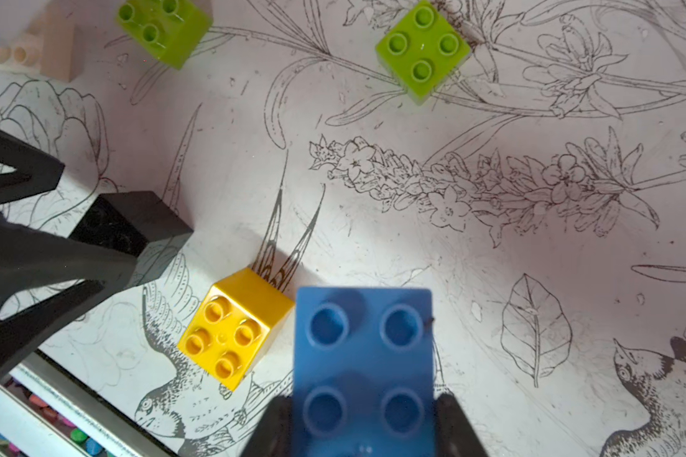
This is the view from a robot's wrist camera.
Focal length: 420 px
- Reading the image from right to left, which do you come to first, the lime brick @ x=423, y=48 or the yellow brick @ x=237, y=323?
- the lime brick
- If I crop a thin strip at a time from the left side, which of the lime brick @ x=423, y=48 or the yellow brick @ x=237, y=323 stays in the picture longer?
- the lime brick
